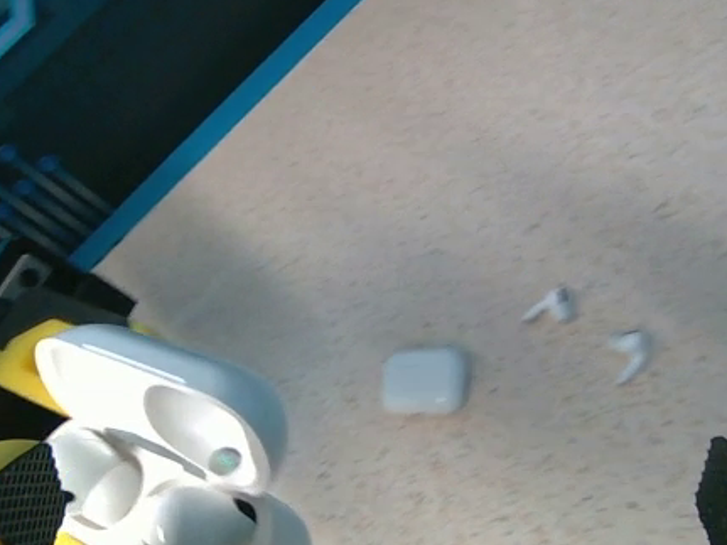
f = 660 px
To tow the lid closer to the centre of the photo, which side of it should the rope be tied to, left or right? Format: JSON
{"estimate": "right"}
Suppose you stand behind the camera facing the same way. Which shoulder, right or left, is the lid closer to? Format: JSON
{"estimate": "left"}
